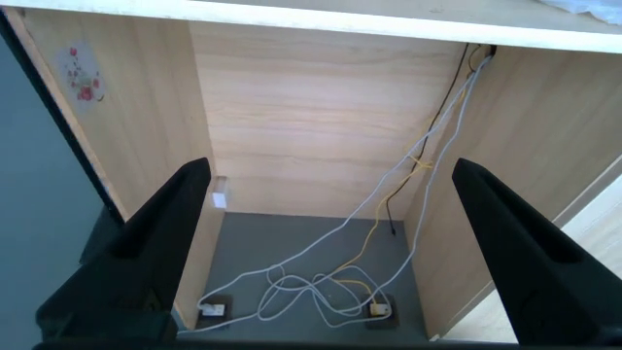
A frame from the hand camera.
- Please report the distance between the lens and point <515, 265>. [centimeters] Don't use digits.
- Ten centimetres
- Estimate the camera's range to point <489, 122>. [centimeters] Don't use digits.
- Seventy-nine centimetres
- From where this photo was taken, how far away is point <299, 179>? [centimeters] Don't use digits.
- One hundred sixteen centimetres
